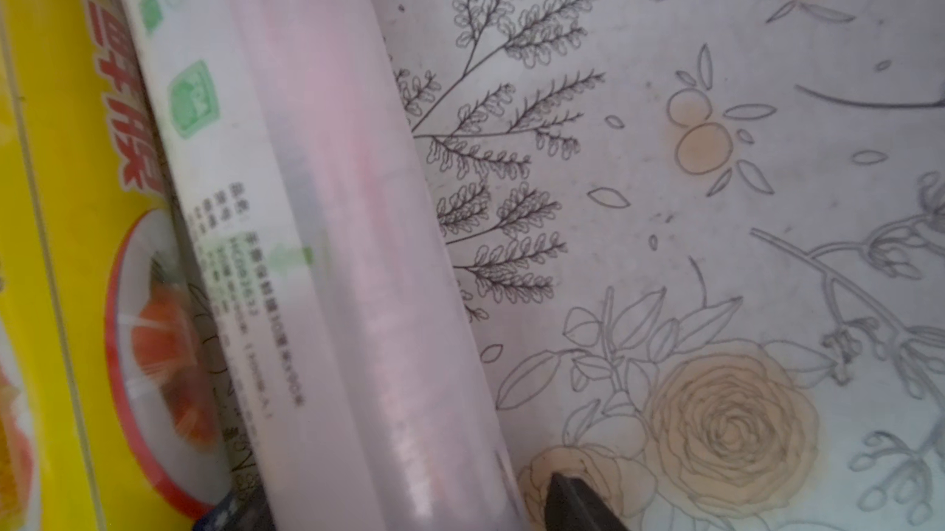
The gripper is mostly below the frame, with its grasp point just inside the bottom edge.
teleop check: sideways distance from claw to the outer yellow rolls @ <48, 231>? 8 centimeters to the left
Tell me the distance from the viewpoint to the outer yellow rolls @ <48, 231>. 8 centimeters
